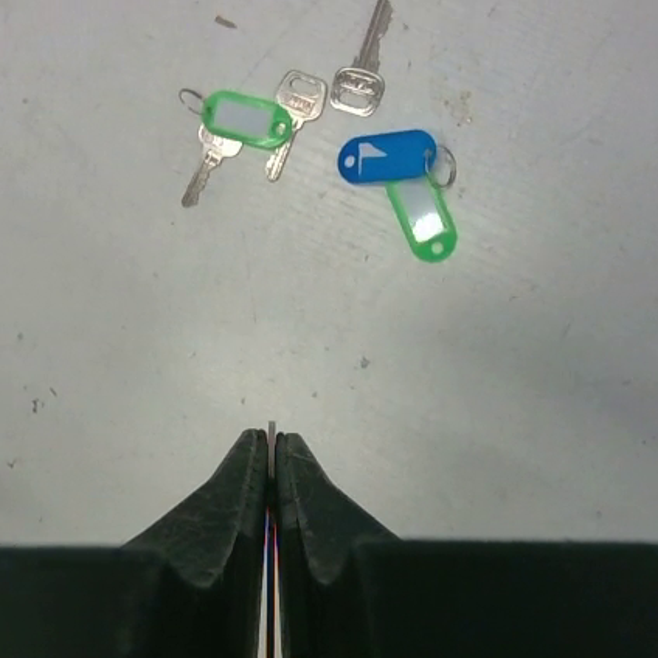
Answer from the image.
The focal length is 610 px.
Calculate the distance from the blue tag located at (387, 157) to the thin silver key located at (218, 149). Use a full sentence.
The estimated distance from the thin silver key located at (218, 149) to the blue tag located at (387, 157) is 88 mm.
What would a ruler say the blue tag located at (387, 157) is, lengthwise? Use a full sentence.
The object referred to as the blue tag located at (387, 157) is roughly 46 mm long.
How much is the width of the green tag located at (252, 121)? Use a full sentence.
The green tag located at (252, 121) measures 23 mm across.
For the blue tag located at (387, 157), is its width over 10 mm?
Yes.
